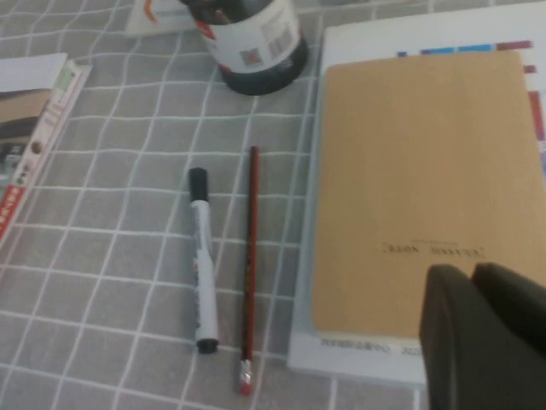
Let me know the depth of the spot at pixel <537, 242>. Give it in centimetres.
30.4 cm.
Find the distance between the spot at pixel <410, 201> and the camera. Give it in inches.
Maybe 13.1 in.
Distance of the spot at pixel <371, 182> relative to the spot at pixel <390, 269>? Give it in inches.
About 2.5 in.
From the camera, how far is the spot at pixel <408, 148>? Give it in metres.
Estimated at 0.352 m.
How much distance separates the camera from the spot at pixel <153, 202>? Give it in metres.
Roughly 0.425 m.
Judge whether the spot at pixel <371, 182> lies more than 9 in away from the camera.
yes
